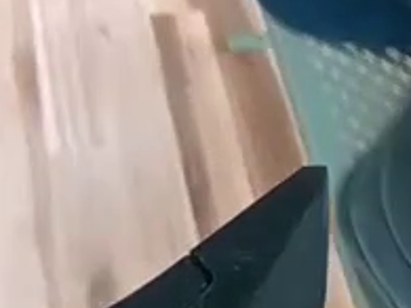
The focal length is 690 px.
- the surface at <392, 138> depth value: 308 mm
- the surface at <135, 64> compared to the surface at <380, 150>, nearer: the surface at <380, 150>
- closer: the surface at <213, 45> or the surface at <369, 193>: the surface at <369, 193>
